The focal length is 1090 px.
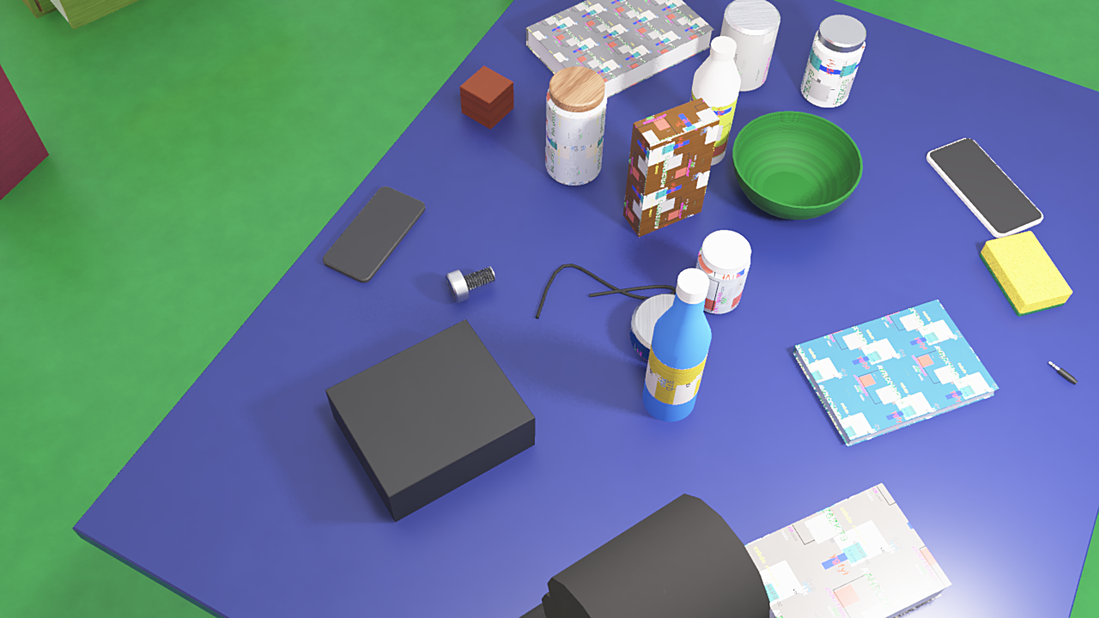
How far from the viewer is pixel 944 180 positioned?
1436mm

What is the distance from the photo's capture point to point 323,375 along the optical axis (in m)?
1.258

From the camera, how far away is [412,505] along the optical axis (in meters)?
1.151

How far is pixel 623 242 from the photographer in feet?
4.504

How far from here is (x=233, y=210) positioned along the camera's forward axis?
7.670 ft

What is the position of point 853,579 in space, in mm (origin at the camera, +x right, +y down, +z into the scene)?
(304, 272, 1095)

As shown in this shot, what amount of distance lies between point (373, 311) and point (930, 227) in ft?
2.330

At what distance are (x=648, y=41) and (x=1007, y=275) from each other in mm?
573

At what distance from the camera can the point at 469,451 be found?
1.135 m

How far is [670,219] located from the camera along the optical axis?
137.9cm

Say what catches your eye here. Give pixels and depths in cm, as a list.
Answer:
- plug (1064, 373): 126.6 cm

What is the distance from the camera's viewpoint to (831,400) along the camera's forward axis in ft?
4.039

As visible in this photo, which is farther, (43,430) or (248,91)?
(248,91)

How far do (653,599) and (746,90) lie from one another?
102.3 cm

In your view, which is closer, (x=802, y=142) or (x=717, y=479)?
(x=717, y=479)

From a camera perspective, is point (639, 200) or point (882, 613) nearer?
point (882, 613)

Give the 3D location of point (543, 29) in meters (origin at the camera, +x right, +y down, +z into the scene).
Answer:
(-0.009, -0.395, 1.541)

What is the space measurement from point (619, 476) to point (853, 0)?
195.0 centimetres
